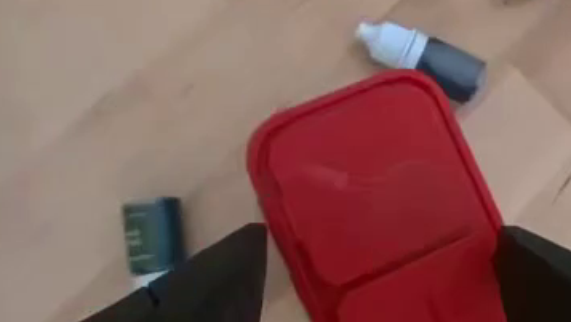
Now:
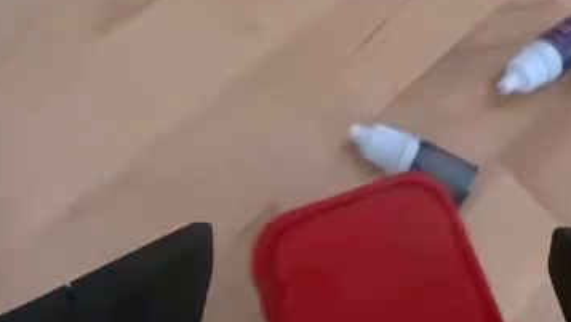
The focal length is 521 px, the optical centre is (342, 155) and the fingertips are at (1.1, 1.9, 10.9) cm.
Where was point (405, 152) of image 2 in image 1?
[412, 50]
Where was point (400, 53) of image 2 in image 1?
out of view
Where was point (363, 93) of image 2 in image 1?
out of view
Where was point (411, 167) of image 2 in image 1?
[418, 64]
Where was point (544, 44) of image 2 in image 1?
out of view
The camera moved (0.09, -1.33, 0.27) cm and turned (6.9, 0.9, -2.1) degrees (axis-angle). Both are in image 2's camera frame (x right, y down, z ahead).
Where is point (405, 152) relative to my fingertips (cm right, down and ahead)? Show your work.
In image 1: (412, 50)
Lens distortion: small
Without the rotation = (412, 50) rotated by (-6.9, -0.9, 2.1) degrees = (405, 117)
Disparity in y = 117 - 152 = -35 px
Pixels from centre = 117 - 155 = -38 px
Depth = (focal length * move down - pixels from centre * move ahead) / disparity = (521 * (-1.33) - (-38) * 0.27) / (-35) = (-692.93 - (-10.26)) / (-35) = -682.67 / (-35) = 19.5 cm
Right of the camera = (x - centre x) * depth / focal length = (405 - 342) * 19.5 / 521 = 2.4 cm
Down from the camera = (y - centre y) * depth / focal length = (152 - 155) * 19.5 / 521 = -0.1 cm
Offset = (right, down, depth) - fingertips = (2.4, -0.1, 19.5) - (1.1, 1.9, 10.9) = (1.3, -2.0, 8.6) cm
Between the fingers? no
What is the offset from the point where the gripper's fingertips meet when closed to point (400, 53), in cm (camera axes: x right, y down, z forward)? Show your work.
In image 1: out of view, so can't triangulate
Estimated depth ~ 21.5 cm
Right of the camera = (x - centre x) * depth / focal length = (400 - 342) * 21.5 / 521 = 2.4 cm
Down from the camera = (y - centre y) * depth / focal length = (53 - 155) * 21.5 / 521 = -4.2 cm
Offset = (right, down, depth) - fingertips = (2.4, -4.2, 21.5) - (1.1, 1.9, 10.9) = (1.3, -6.1, 10.6) cm
Between the fingers? no
